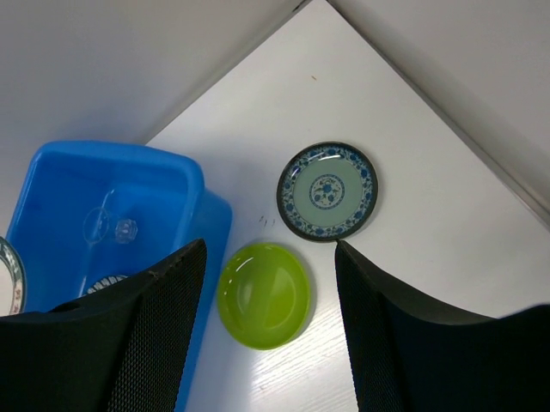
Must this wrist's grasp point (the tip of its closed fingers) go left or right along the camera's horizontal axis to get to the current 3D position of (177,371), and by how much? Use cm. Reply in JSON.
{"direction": "left", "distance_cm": 2.9}

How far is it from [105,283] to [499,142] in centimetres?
64.0

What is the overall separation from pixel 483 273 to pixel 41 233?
0.694 meters

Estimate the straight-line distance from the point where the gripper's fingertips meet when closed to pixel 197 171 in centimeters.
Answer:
30.0

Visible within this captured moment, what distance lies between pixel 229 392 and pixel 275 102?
462 millimetres

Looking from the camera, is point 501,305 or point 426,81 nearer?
point 501,305

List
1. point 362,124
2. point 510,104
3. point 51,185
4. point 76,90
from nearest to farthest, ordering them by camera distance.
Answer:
1. point 510,104
2. point 362,124
3. point 76,90
4. point 51,185

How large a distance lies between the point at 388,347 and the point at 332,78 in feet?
1.722

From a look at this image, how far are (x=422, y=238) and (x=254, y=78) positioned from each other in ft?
1.289

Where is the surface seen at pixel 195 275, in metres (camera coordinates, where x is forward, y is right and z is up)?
(0.132, -0.034, -0.028)

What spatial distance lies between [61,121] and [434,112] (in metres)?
0.601

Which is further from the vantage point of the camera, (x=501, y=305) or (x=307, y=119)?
(x=307, y=119)

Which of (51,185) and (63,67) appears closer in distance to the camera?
(63,67)

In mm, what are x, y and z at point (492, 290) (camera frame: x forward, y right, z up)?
(390, 246, -102)

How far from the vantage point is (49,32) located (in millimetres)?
460

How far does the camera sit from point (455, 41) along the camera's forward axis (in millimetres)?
394

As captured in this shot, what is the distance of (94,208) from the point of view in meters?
0.666

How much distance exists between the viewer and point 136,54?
0.549 meters

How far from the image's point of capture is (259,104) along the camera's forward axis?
586 millimetres

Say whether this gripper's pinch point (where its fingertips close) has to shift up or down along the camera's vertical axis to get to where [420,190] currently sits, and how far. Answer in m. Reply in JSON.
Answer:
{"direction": "up", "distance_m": 0.037}

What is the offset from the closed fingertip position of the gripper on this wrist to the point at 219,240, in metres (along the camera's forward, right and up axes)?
(0.373, -0.092, -0.039)

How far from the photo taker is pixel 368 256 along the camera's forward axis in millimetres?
457

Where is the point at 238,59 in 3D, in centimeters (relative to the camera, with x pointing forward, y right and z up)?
(63.8, -8.4, 27.4)

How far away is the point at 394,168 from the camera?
46.8cm

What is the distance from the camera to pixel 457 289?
405 mm

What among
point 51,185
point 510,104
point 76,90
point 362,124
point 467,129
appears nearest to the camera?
point 510,104

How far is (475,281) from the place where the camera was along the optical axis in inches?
15.72
